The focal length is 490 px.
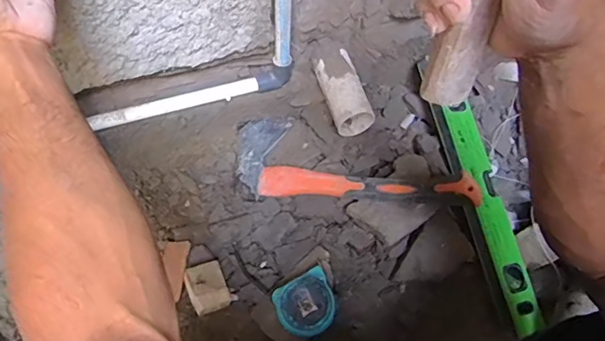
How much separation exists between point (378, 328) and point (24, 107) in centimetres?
55.9

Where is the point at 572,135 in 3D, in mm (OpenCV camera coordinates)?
(177, -23, 322)

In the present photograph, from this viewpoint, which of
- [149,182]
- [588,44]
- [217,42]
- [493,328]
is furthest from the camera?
[149,182]

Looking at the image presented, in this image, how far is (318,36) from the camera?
2.489 feet

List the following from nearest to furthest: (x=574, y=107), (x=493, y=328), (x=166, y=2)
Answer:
(x=574, y=107) < (x=166, y=2) < (x=493, y=328)

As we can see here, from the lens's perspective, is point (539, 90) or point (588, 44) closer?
point (588, 44)

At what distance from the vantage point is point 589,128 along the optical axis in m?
0.31

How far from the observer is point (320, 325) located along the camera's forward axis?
0.64 meters

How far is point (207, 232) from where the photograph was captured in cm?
77.2

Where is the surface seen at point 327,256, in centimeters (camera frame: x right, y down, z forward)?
(3.7, 12.6, 72.5)

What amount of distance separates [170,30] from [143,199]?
1.031 feet

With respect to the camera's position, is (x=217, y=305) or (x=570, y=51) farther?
(x=217, y=305)

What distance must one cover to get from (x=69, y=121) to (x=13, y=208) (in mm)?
77

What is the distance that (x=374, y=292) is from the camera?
736 mm

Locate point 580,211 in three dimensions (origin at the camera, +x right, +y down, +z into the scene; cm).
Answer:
(20.2, 3.0, 35.7)

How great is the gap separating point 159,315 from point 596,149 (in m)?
0.31

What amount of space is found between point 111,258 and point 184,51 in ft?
1.30

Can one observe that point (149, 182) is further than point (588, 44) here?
Yes

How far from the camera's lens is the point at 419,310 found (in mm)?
739

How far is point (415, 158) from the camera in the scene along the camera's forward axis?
0.76 metres

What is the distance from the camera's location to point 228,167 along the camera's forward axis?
0.82m

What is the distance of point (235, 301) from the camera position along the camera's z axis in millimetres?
713

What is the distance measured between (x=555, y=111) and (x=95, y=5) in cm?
48.9
